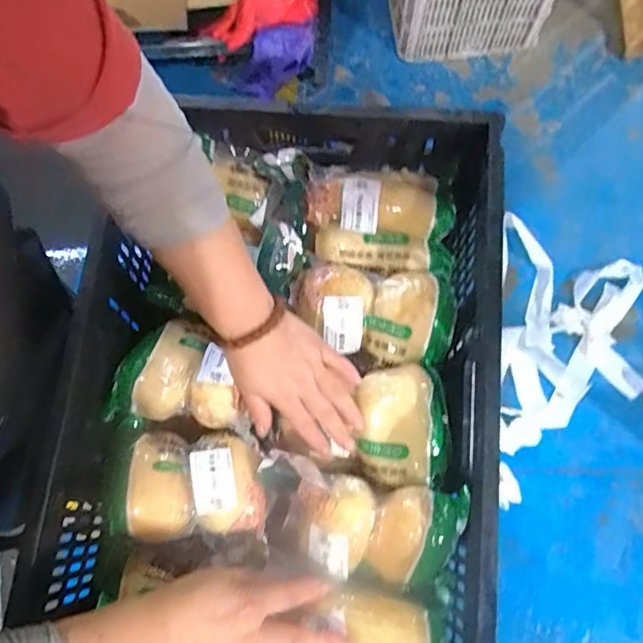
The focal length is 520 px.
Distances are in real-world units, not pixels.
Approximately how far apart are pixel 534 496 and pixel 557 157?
1033 millimetres

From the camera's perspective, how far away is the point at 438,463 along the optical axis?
1.715 feet

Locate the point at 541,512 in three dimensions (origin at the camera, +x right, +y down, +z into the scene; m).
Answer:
(0.516, 0.456, 1.232)

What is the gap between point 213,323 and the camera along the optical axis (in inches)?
18.41

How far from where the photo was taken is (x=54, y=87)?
0.311 metres

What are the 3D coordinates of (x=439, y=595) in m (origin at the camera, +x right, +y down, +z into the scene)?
(0.107, 0.249, 0.457)

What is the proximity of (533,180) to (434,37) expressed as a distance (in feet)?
2.069

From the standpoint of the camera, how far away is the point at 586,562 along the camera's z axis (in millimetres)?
1204

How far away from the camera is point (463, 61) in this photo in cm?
191.2

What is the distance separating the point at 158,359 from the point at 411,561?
32.9cm

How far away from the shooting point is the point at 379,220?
620 millimetres

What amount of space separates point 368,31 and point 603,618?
1962mm

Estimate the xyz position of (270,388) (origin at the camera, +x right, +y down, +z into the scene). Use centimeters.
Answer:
(-4.9, 6.5, 49.1)

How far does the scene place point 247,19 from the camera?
64.24 inches

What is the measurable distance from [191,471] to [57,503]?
13.0cm

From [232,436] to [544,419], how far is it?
102.6cm

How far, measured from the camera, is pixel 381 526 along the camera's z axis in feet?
1.496

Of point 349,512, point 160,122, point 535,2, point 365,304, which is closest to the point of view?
point 160,122

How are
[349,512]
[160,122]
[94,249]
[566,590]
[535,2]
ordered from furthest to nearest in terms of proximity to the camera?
1. [535,2]
2. [566,590]
3. [94,249]
4. [349,512]
5. [160,122]

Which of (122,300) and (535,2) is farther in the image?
(535,2)

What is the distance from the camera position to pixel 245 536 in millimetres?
493

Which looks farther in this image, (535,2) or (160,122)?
(535,2)
